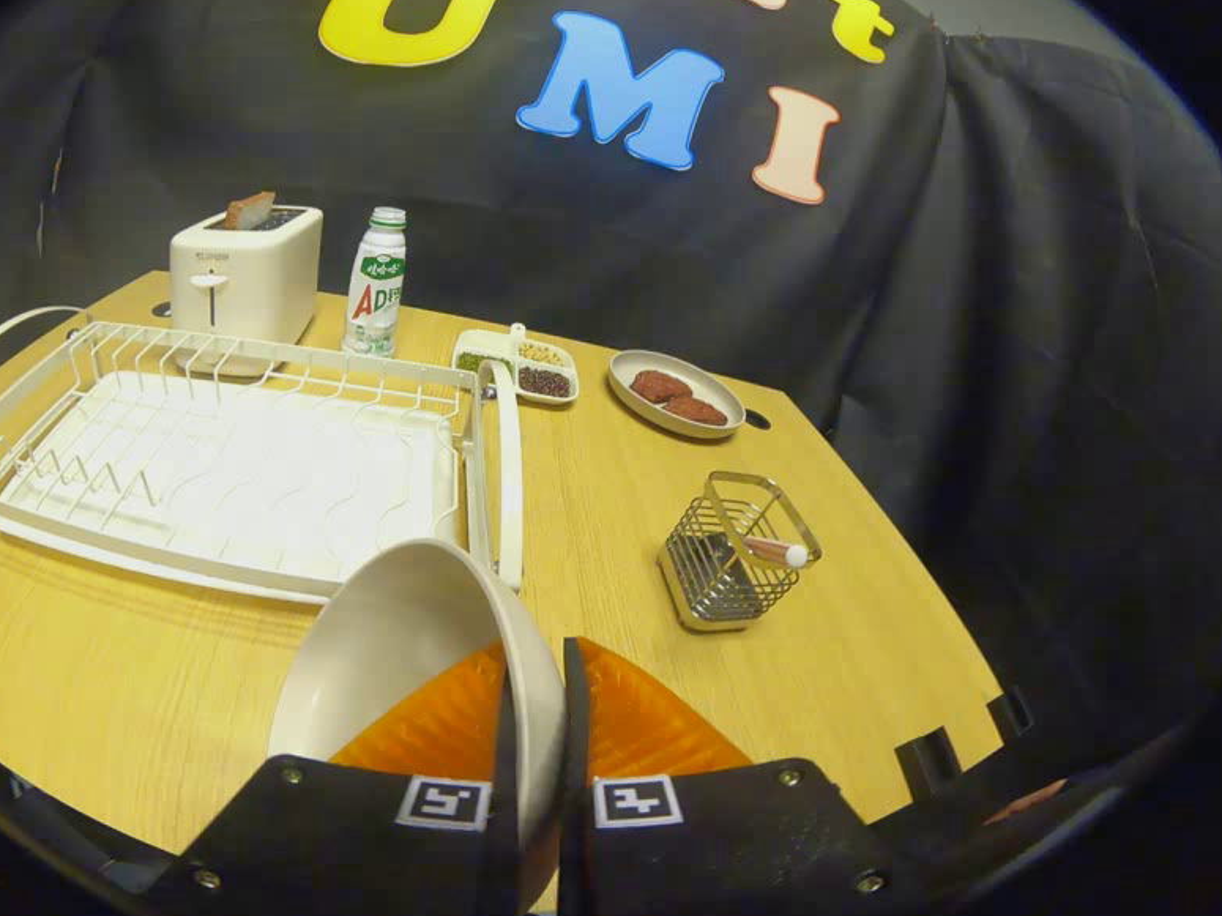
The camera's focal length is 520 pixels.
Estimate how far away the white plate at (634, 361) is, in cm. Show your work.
Real size ≈ 21.2 cm
Opposite edges: (608, 366), (742, 423)
Size in pixels = √((742 - 608)² + (423 - 366)²) = 146 px
Distance from the camera = focal length · real size / size in pixels = 520 · 21.2 / 146 = 75.5 cm
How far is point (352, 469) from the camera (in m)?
0.383
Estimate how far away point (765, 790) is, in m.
0.060
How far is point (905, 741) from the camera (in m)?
0.254
